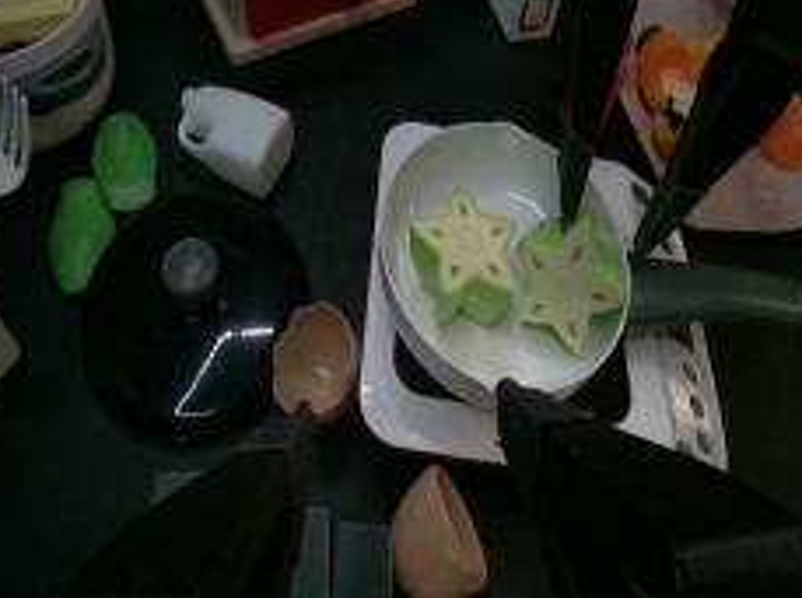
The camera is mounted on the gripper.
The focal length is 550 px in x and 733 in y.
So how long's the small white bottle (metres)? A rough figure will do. 0.06
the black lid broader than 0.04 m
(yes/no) yes
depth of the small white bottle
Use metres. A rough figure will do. 0.30
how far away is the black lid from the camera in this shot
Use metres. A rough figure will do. 0.27
